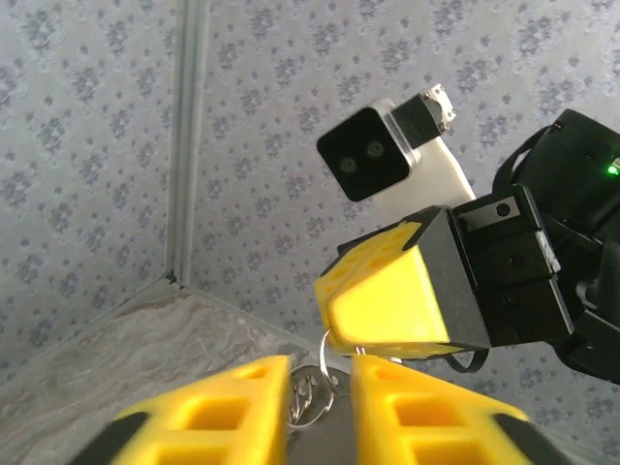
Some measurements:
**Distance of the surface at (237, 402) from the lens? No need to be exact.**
7 centimeters

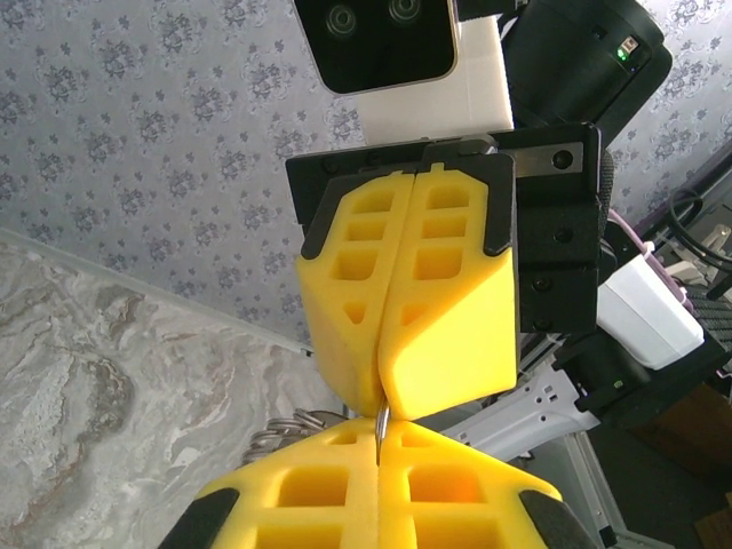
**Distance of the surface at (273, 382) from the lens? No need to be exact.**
68 centimeters

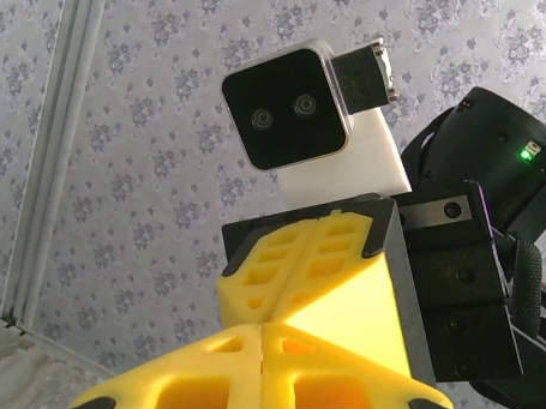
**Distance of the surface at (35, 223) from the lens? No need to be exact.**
78 centimeters

